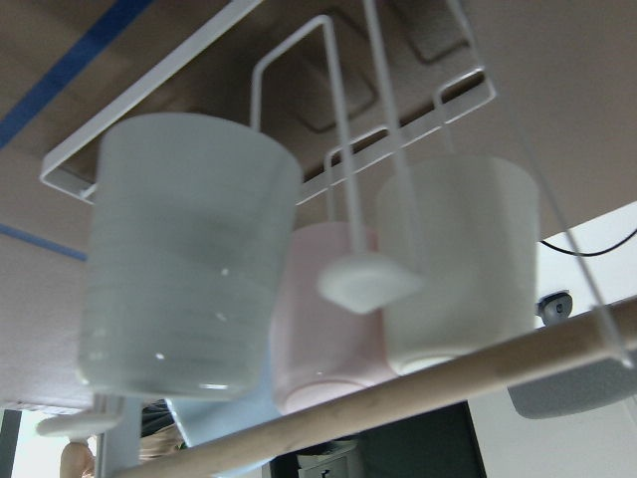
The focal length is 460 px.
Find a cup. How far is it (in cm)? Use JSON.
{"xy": [193, 213], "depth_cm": 14.5}
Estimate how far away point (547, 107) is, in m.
0.29
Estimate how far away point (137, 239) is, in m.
0.14
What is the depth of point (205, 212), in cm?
14.6
